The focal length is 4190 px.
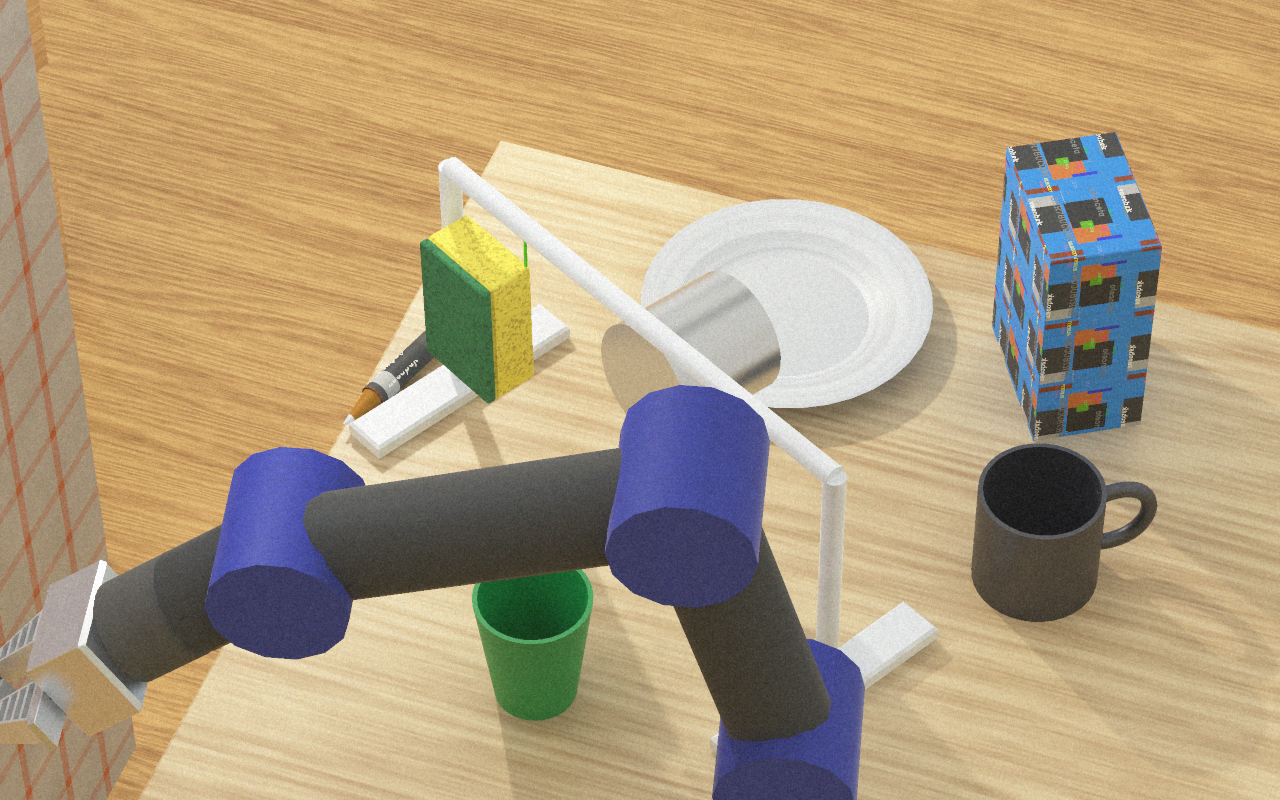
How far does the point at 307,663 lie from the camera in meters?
2.539

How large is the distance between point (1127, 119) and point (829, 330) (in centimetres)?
141.4

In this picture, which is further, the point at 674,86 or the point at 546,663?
the point at 674,86

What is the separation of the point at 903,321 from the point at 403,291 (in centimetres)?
126.6

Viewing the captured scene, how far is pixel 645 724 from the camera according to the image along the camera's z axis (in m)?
2.506

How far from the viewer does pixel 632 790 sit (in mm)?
2472

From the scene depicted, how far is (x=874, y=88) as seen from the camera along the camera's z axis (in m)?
4.105

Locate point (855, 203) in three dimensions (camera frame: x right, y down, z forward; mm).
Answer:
(206, -187, 3996)

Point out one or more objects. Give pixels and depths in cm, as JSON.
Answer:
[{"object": "plate", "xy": [811, 292], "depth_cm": 274.6}, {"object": "sponge", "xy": [477, 308], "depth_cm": 253.8}]

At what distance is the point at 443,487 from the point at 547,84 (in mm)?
1922

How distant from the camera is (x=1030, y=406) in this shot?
8.704 feet

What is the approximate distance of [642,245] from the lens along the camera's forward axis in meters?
2.782

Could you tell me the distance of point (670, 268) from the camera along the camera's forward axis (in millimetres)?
2747

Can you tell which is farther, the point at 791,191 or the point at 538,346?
the point at 791,191

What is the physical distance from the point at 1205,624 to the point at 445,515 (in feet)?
1.873

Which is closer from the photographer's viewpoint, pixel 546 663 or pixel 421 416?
pixel 546 663

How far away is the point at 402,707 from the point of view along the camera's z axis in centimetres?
251.5

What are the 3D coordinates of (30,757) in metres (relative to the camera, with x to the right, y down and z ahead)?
(-0.482, 0.283, 3.315)
